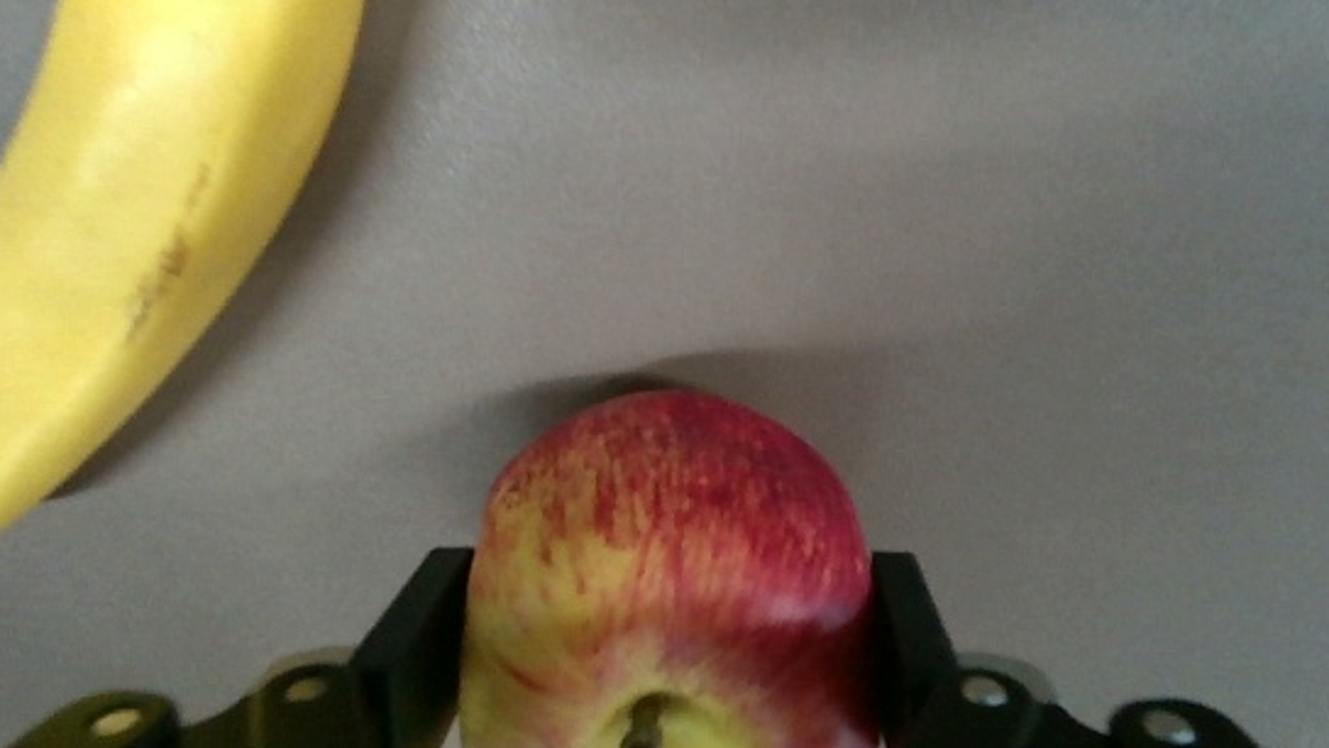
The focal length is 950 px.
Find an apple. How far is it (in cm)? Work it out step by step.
Pixel: (670, 683)
Endpoints: (467, 616), (868, 616)
Apparent span = 868 − 467 = 401 px
Physical span ≈ 5.8 cm
Depth = focal length × physical span / apparent span = 950 × 5.8 / 401 = 13.7 cm
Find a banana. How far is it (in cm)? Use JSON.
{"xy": [199, 50], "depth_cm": 12.9}
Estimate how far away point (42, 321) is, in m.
0.14
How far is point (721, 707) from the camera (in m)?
0.13
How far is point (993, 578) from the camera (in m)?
0.19
